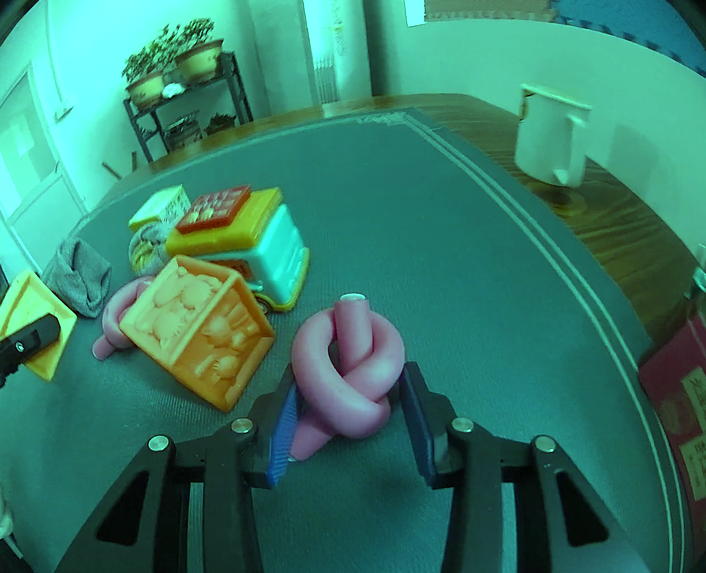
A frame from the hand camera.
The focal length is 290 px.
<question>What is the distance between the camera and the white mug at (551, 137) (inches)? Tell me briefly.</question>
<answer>Maybe 8.7 in.</answer>
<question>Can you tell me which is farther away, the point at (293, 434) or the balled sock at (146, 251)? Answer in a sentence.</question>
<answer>That's the balled sock at (146, 251).</answer>
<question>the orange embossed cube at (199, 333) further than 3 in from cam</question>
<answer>yes</answer>
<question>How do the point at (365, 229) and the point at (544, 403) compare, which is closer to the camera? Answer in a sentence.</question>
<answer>Pretty sure it's the point at (544, 403).</answer>
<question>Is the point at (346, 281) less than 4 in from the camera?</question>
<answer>no</answer>
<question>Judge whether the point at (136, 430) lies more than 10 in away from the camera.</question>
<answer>no</answer>
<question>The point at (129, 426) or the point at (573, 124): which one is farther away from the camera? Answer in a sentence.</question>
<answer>The point at (573, 124) is the more distant one.</answer>
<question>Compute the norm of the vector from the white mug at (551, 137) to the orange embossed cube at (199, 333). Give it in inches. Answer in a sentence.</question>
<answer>That's roughly 13.5 in.</answer>
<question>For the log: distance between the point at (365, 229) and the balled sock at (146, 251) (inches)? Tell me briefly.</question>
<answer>About 7.2 in.</answer>
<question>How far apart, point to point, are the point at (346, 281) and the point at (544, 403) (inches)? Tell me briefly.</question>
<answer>About 5.5 in, straight-line.</answer>
